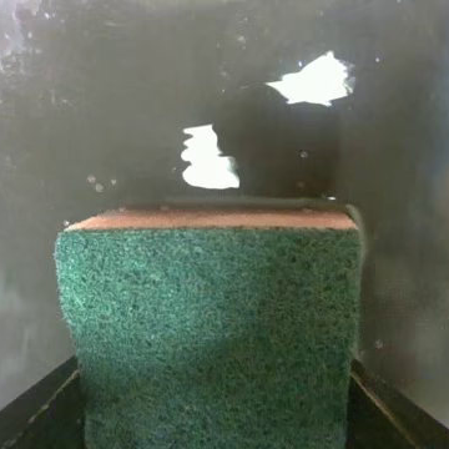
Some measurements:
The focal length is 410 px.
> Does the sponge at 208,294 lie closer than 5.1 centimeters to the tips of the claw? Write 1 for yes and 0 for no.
1
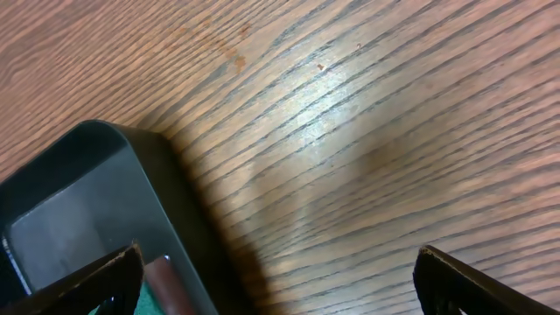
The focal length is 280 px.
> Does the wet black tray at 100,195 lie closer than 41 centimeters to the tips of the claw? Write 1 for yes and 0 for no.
1
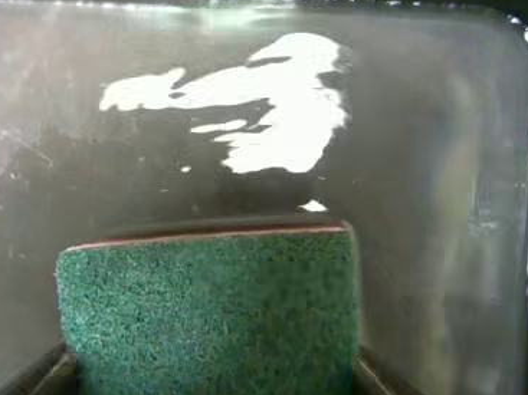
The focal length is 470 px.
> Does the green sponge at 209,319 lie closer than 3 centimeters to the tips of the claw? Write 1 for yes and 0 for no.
1
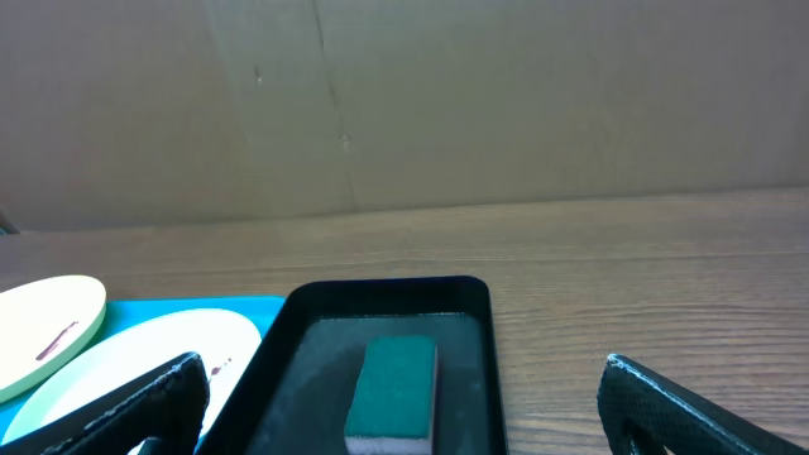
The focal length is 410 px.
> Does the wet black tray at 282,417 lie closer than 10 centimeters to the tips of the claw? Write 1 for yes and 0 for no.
0
